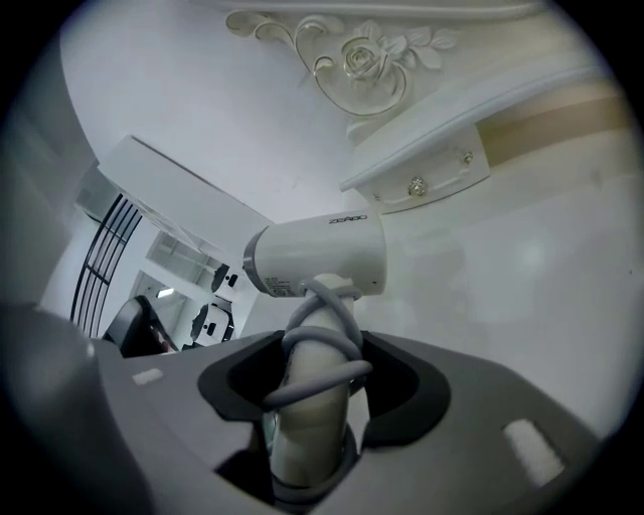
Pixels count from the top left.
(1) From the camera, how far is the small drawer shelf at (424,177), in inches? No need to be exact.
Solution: 5 inches.
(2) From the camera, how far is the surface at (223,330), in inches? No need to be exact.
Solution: 64 inches.
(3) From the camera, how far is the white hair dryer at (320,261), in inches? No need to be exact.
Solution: 4 inches.
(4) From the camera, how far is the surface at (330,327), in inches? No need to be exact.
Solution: 3 inches.
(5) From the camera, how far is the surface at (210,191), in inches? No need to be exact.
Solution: 24 inches.
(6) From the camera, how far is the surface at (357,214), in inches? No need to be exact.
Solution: 4 inches.
